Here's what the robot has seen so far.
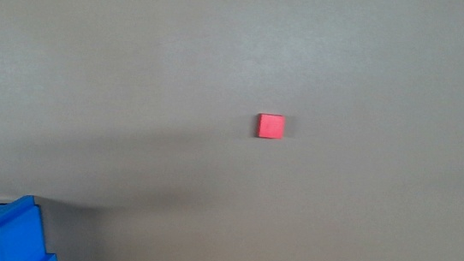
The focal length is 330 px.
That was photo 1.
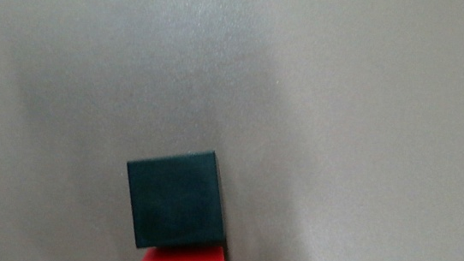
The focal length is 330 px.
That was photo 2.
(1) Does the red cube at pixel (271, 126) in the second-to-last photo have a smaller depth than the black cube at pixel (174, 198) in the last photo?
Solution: No
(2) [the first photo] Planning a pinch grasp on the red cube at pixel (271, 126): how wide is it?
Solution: 1.7 in
